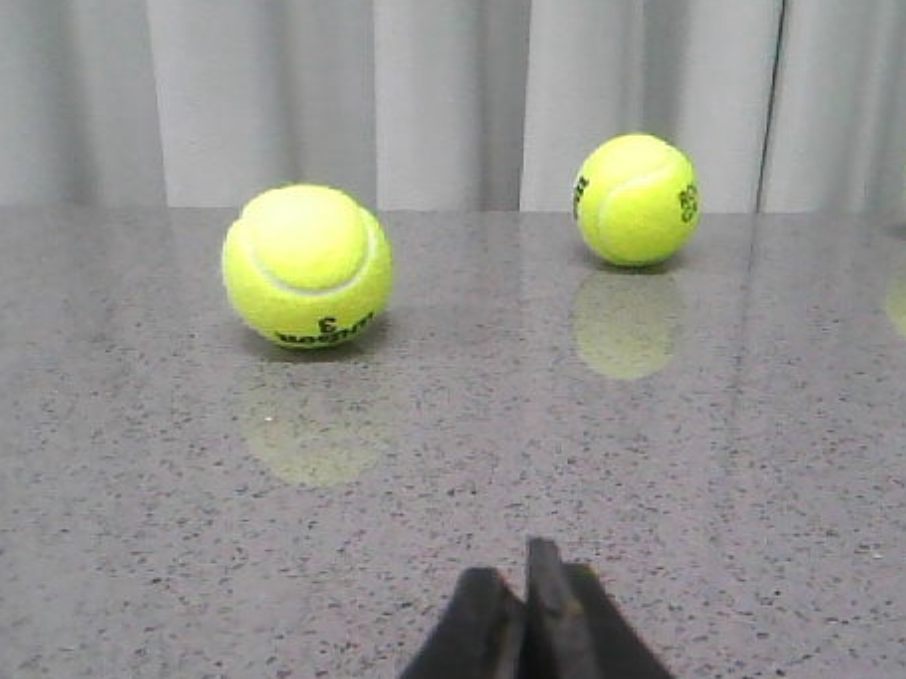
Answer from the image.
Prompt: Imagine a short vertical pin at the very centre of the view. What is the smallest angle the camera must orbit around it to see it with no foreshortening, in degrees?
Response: 21

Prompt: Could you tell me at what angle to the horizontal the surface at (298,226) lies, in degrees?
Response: 42

